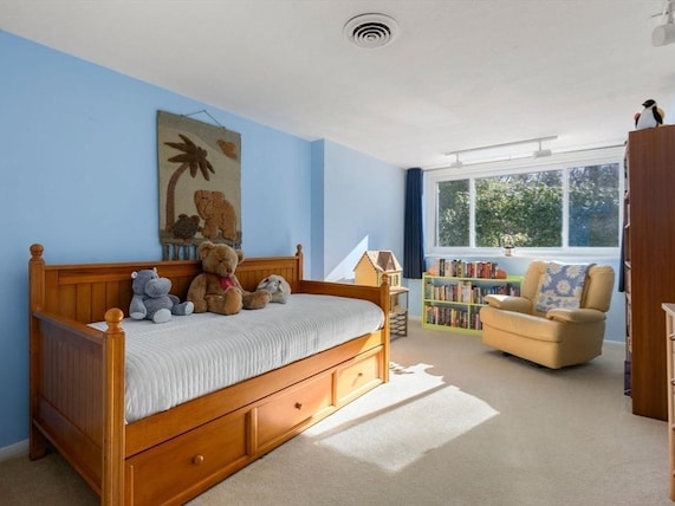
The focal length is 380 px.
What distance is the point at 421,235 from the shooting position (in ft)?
16.9

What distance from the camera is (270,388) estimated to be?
198cm

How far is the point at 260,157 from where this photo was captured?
331 cm

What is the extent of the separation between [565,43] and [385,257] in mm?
2658

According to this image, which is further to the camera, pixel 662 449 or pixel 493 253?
pixel 493 253

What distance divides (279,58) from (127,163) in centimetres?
116

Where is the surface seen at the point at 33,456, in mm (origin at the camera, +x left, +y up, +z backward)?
(1540, -1036, -1961)

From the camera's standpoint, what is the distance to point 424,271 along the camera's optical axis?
5.18 meters

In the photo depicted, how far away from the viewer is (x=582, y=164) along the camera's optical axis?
4.22 m

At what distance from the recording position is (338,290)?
3177 millimetres

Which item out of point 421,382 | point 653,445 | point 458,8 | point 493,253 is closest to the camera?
point 458,8

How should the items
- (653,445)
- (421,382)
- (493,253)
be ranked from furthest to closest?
(493,253) > (421,382) > (653,445)

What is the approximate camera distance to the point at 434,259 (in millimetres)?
5214

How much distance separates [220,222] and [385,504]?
2171 millimetres

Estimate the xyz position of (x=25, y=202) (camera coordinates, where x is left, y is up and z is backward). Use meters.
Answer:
(1.62, 0.26, -2.02)

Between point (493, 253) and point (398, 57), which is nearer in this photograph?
point (398, 57)

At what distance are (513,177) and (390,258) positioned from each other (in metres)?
1.96

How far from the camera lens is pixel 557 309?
3.28 m

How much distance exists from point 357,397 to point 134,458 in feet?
5.08

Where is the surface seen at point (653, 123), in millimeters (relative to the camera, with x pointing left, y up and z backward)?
(-2024, 829, -2350)

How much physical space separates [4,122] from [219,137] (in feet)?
4.14

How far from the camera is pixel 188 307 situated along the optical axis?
2383 millimetres
